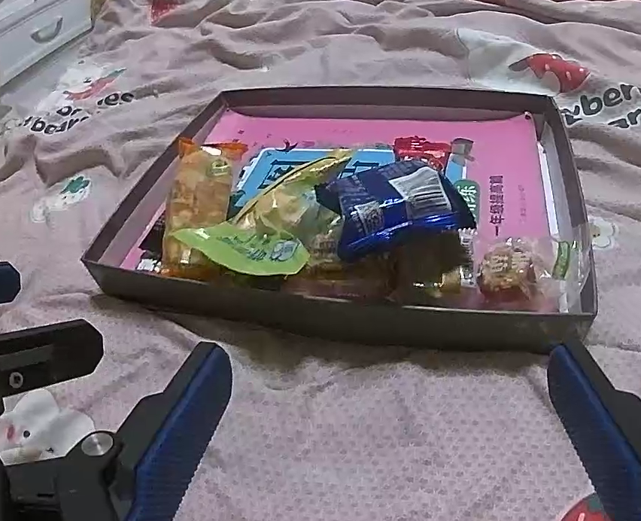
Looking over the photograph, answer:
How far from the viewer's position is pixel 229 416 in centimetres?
22.1

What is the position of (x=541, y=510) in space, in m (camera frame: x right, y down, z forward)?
(0.086, 0.106, 0.155)

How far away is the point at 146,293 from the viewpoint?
270mm

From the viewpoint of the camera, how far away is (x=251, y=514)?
0.184 m

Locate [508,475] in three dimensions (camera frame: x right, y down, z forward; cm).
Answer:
(7.6, 9.4, 17.1)

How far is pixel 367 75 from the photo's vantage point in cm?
44.9

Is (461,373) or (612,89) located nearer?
(461,373)

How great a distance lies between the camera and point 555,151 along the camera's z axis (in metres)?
0.300

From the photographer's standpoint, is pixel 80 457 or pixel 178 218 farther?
pixel 178 218

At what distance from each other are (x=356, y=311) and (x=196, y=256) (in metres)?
0.101

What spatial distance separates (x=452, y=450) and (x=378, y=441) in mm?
34

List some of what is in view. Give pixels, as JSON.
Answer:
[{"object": "clear-wrapped sweet", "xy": [508, 267]}]

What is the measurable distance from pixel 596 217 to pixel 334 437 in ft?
0.711

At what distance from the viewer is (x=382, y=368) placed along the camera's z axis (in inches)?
8.78

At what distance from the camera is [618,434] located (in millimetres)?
69

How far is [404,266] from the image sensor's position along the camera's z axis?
21.7cm

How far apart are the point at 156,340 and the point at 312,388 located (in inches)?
3.95

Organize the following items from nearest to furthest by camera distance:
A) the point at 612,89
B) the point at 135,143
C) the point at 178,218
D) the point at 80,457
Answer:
the point at 80,457 < the point at 178,218 < the point at 612,89 < the point at 135,143
